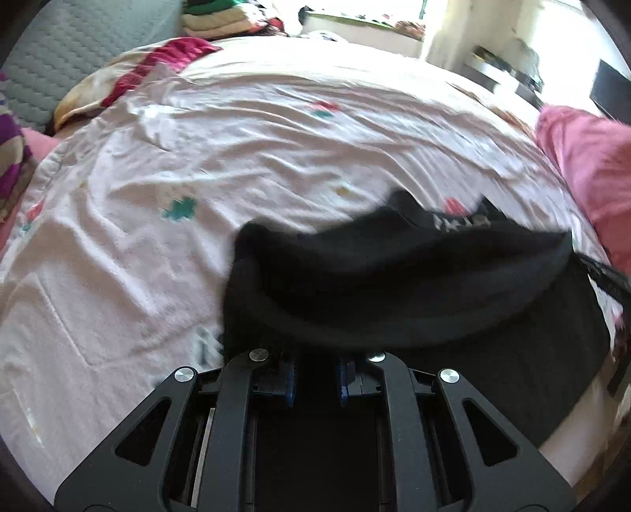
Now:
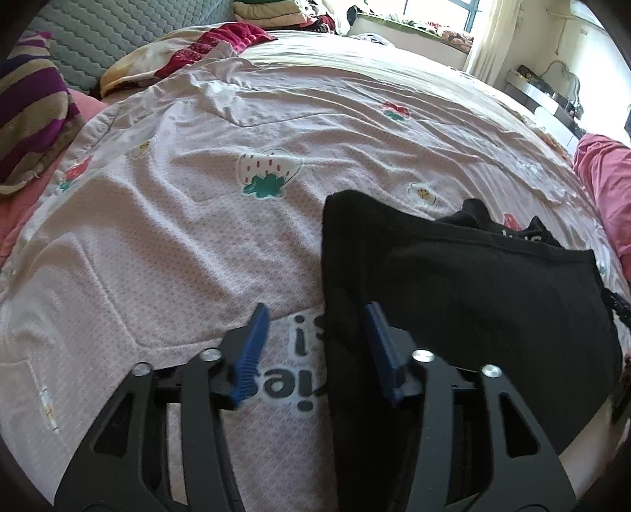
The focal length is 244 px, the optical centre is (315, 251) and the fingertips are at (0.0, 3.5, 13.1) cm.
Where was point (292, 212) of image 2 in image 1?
[201, 231]
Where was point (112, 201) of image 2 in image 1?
[60, 240]
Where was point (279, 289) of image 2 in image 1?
[187, 307]
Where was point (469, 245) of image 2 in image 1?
[386, 246]
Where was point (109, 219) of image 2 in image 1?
[60, 256]
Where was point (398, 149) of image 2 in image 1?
[319, 148]
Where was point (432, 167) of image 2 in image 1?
[357, 161]
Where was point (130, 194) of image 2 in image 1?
[73, 232]
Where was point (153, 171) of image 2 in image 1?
[91, 207]
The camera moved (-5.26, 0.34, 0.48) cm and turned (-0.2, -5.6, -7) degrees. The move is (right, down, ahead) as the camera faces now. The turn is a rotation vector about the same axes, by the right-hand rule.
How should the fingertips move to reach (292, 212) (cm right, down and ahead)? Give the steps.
In image 1: (201, 231)
Lens distortion: too large to triangulate
Depth ~ 18.1 cm
Right of the camera = (x - centre x) * depth / focal length = (292 - 315) * 18.1 / 244 = -1.7 cm
Down from the camera = (y - centre y) * depth / focal length = (212 - 251) * 18.1 / 244 = -2.9 cm
From the fingertips = (right, down, depth) - fingertips = (-1.7, -2.9, 18.1) - (0.0, 3.5, 13.1) = (-1.7, -6.4, 5.0) cm
Is that point where the fingertips would close? no
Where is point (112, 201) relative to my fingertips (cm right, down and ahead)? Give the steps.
In image 1: (60, 240)
Lens distortion: too large to triangulate
Depth ~ 15.2 cm
Right of the camera ~ -17.5 cm
Down from the camera ~ -4.3 cm
From the fingertips = (right, down, depth) - fingertips = (-17.5, -4.3, 15.2) - (0.0, 3.5, 13.1) = (-17.5, -7.8, 2.1) cm
Is that point where the fingertips would close? no
